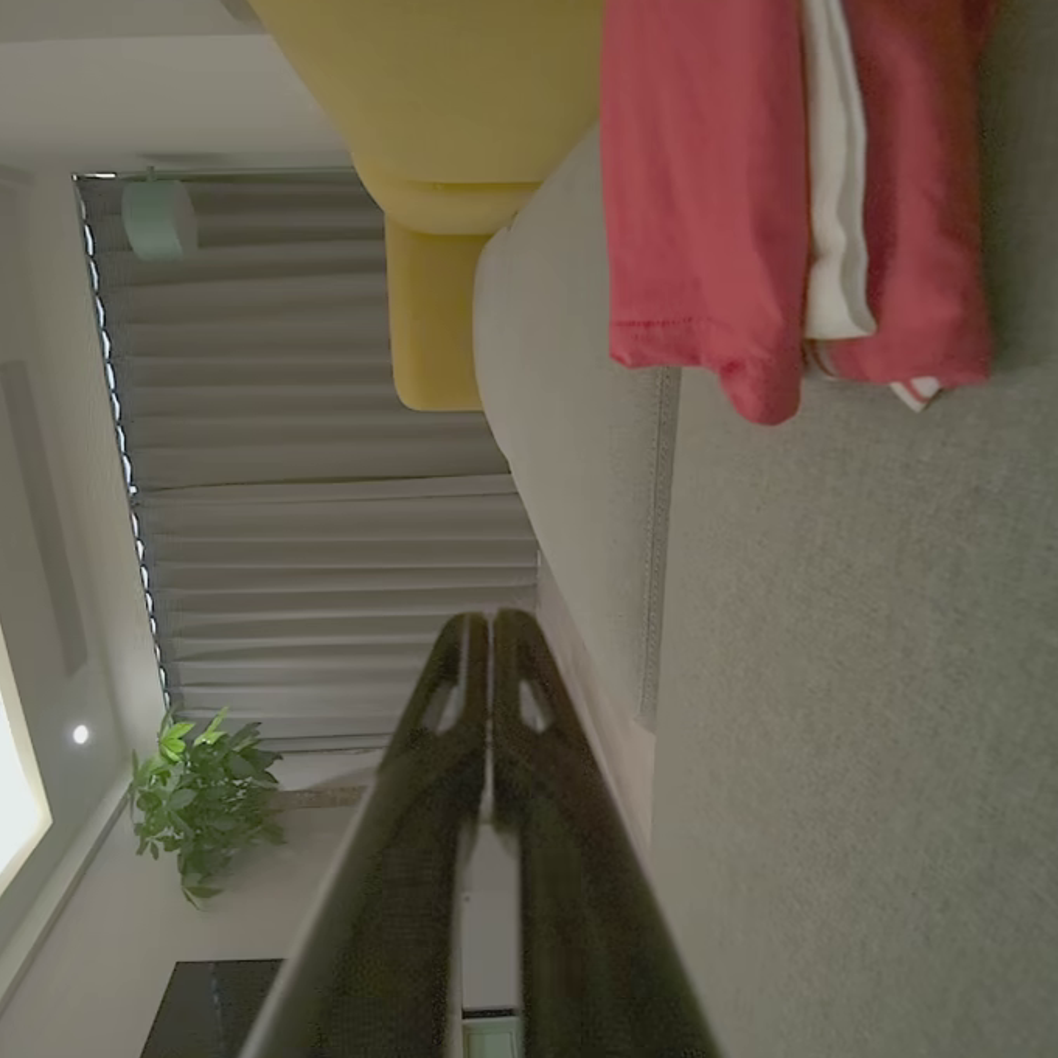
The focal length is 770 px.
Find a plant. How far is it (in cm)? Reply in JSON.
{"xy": [202, 786], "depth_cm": 341.6}
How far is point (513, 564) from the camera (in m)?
3.972
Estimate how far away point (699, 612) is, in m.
0.336
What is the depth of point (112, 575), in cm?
392.4
